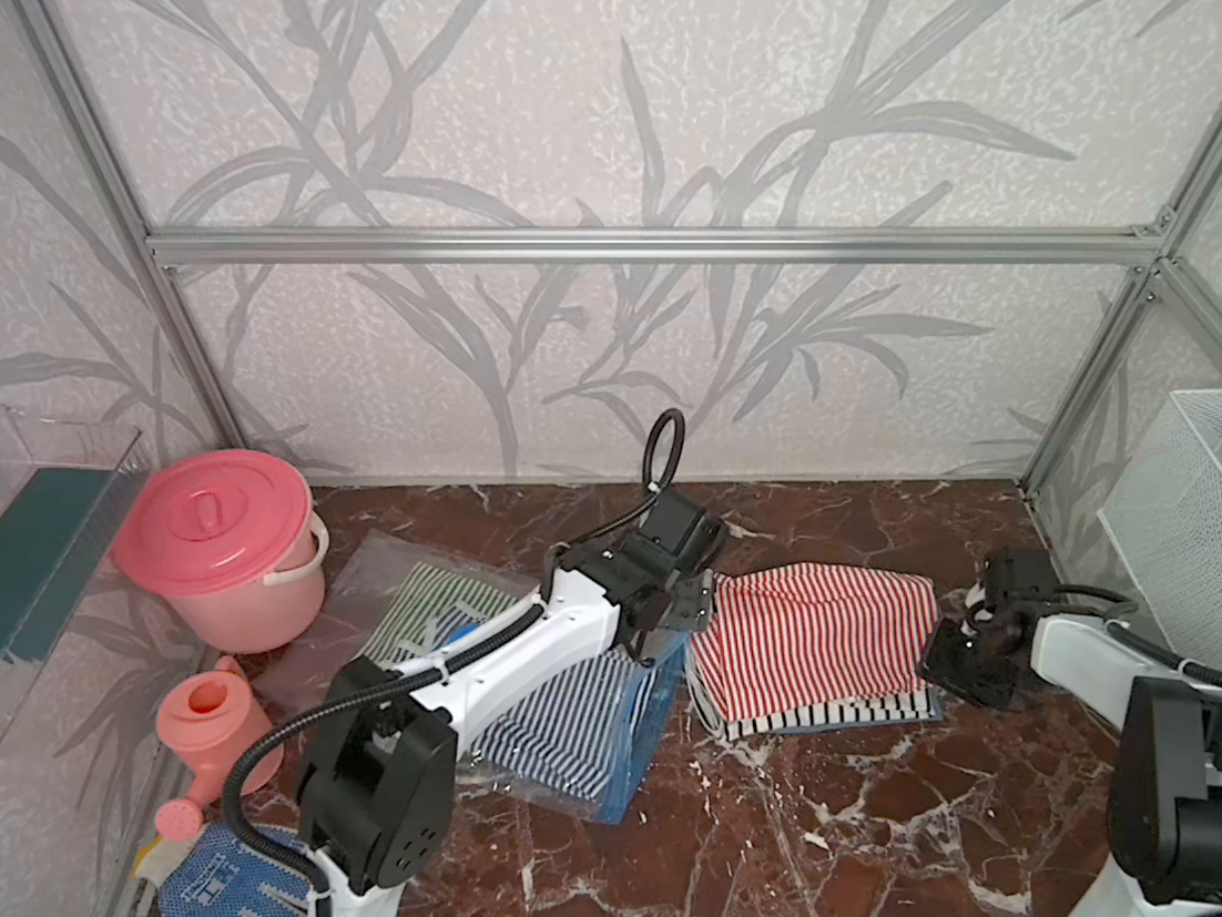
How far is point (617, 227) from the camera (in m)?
0.966
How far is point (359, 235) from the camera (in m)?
0.961
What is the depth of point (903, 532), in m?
1.175
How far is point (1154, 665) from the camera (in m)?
0.576
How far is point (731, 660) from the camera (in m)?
0.983
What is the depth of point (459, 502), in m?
1.215
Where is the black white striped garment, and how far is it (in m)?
(915, 707), 0.970 m
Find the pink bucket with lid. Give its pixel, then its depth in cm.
(234, 547), 91.0 cm
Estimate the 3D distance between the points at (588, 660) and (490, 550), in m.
0.561
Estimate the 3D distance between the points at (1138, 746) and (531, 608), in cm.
40.6
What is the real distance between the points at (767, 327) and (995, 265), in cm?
28.3
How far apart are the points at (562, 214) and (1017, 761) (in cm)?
82.9
